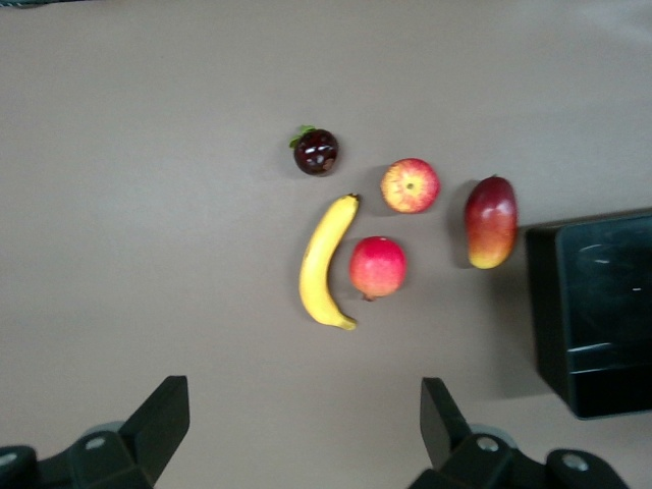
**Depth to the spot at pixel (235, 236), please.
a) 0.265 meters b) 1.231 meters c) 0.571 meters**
c

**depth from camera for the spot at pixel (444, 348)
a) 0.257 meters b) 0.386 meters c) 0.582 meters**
c

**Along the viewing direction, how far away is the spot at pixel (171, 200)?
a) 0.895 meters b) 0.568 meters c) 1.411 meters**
b

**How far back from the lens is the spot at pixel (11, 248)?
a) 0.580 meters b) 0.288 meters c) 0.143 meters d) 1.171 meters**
a

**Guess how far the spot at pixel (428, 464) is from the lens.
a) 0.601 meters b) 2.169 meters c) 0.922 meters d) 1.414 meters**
a

